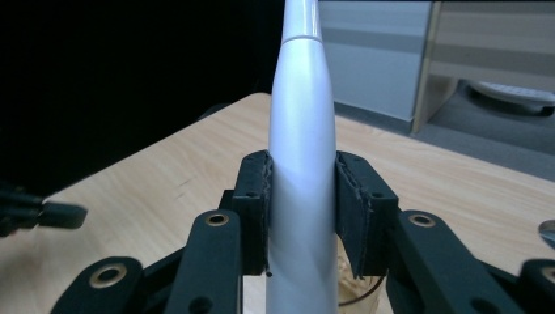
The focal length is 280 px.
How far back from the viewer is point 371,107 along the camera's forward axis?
149.6 centimetres

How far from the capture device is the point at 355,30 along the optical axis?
1.34 meters

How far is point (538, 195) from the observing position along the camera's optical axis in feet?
1.05

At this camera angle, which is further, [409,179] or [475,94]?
[475,94]

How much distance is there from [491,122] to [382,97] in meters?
0.56

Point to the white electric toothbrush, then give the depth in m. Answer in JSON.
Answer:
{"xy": [301, 162], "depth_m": 0.094}

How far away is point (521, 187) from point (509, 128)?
1.33 metres

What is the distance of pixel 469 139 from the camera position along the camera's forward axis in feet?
4.36

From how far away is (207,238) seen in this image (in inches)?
2.52

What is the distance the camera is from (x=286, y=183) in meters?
0.10

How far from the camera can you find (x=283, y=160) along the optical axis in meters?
0.10

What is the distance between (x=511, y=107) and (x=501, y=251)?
1638 mm

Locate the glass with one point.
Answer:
[356,295]

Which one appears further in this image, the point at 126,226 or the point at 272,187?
the point at 126,226

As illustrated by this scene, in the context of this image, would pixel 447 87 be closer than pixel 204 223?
No

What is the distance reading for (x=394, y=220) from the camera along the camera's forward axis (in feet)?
0.24

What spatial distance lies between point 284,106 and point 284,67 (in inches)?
0.72

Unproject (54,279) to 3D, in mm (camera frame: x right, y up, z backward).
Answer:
(-243, -133, -309)

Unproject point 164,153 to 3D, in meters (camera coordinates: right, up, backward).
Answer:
(-0.191, 0.007, -0.484)
